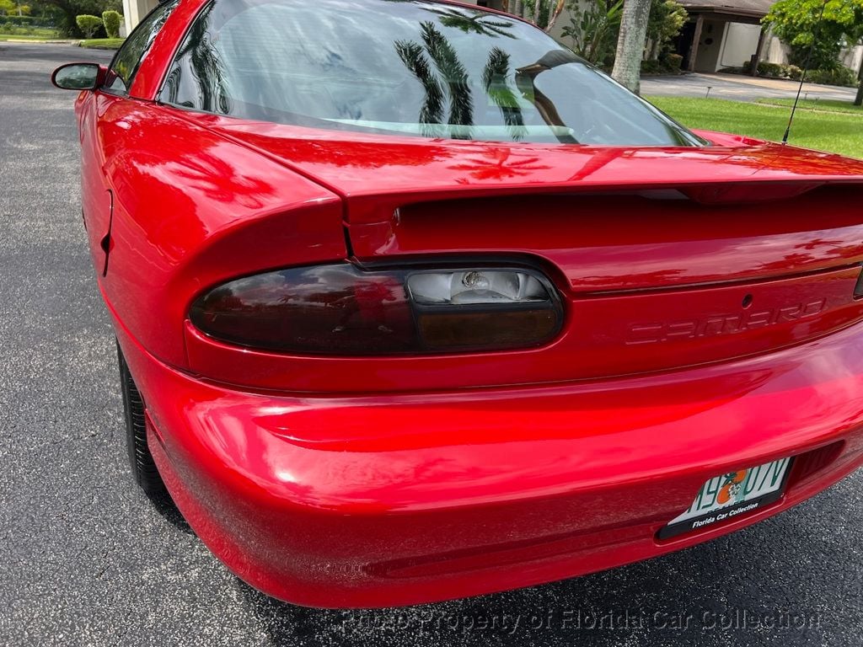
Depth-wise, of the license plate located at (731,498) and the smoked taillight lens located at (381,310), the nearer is the smoked taillight lens.
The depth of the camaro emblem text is 1.35 meters.
